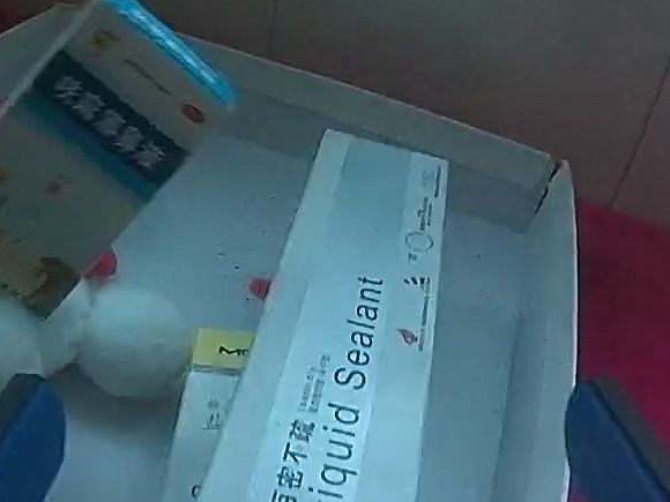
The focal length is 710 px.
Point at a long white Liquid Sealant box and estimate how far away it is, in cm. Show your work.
Location: (312, 444)
Edges: (230, 408), (423, 452)
Size in the image = √((423 − 230)² + (452 − 408)²) = 198 px
True size ≈ 4.2 cm
Distance from the camera = focal length × true size / size in the image = 710 × 4.2 / 198 = 15.1 cm
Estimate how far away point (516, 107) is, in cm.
34.9
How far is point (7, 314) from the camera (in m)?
0.147
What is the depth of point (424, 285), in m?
0.189
